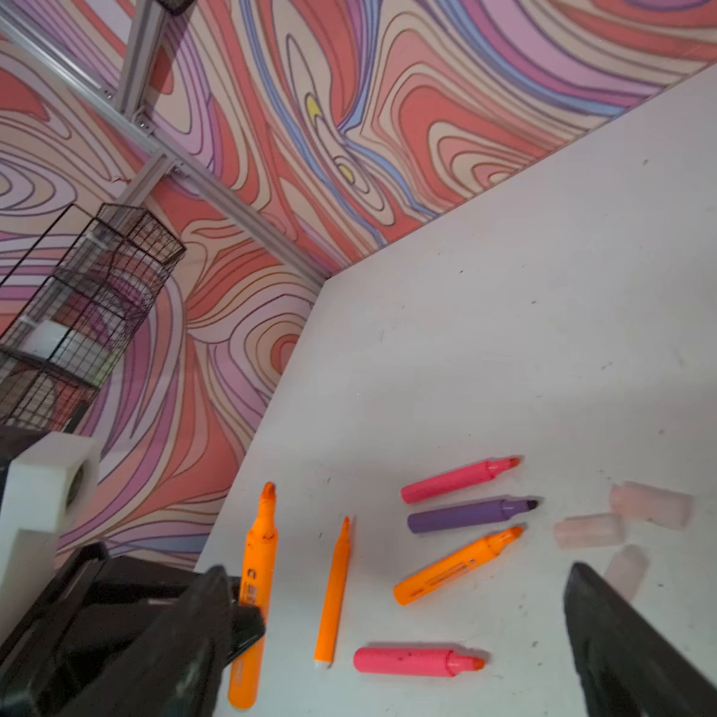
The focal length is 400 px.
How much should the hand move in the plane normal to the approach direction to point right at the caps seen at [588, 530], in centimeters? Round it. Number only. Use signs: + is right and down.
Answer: [13, 12]
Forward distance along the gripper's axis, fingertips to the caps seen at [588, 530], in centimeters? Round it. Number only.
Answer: 12
